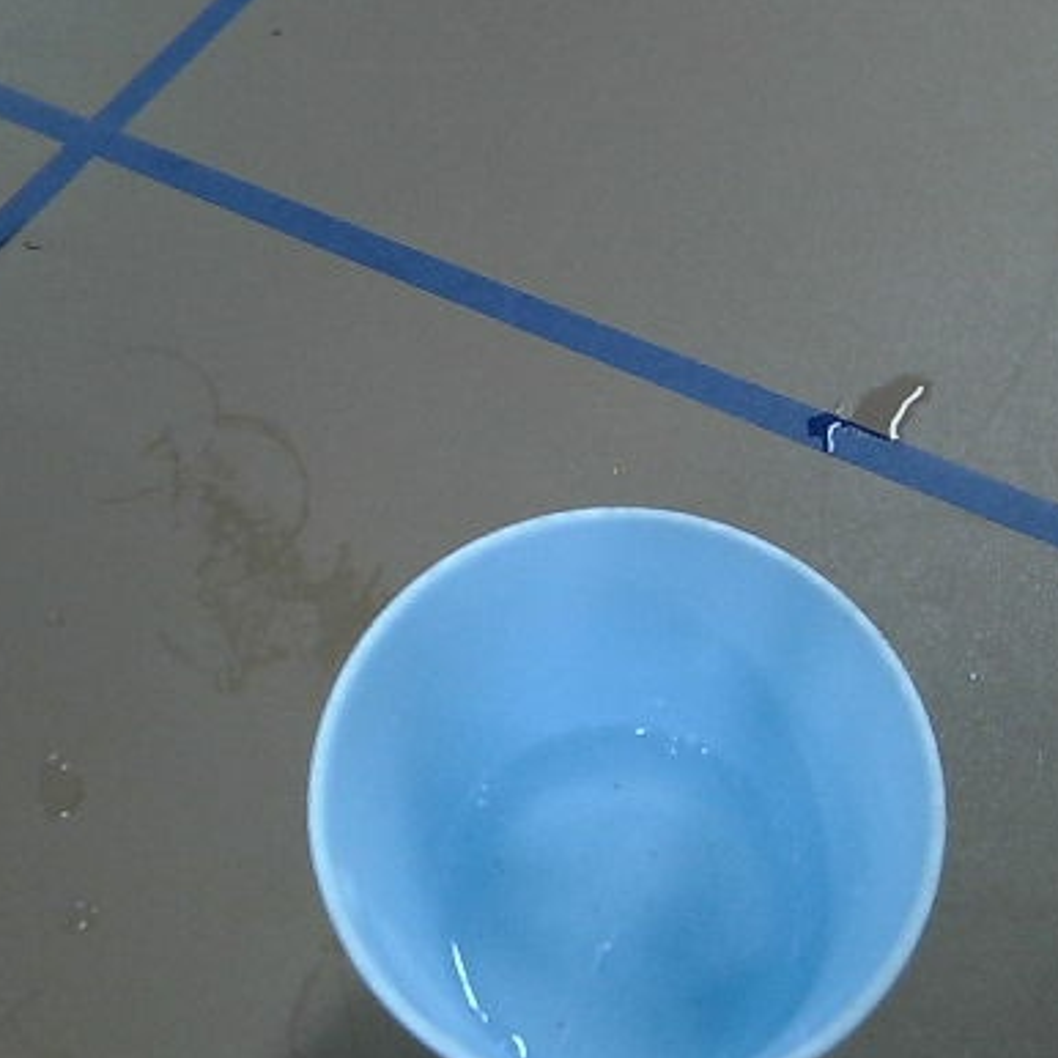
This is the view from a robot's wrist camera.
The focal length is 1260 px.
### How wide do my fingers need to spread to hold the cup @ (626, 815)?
Around 3.0 inches.

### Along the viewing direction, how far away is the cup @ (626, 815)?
Around 9.0 inches.

